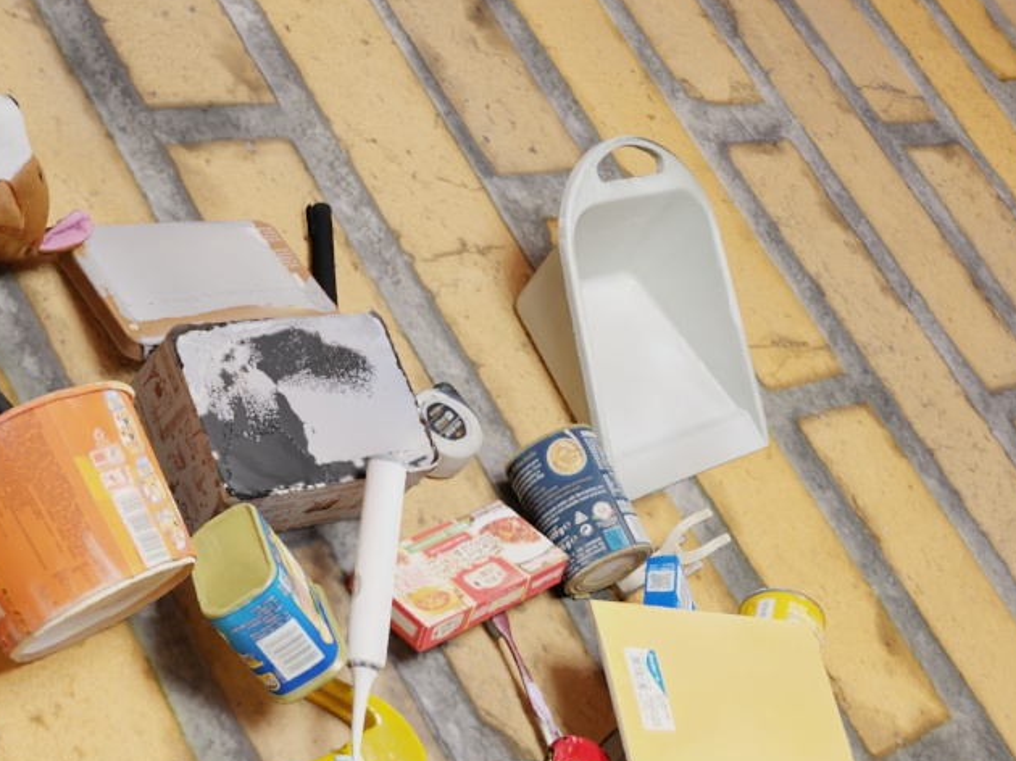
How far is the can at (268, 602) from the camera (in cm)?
90.5
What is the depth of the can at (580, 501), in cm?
111.7
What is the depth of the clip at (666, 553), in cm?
115.9
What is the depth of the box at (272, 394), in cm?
102.6
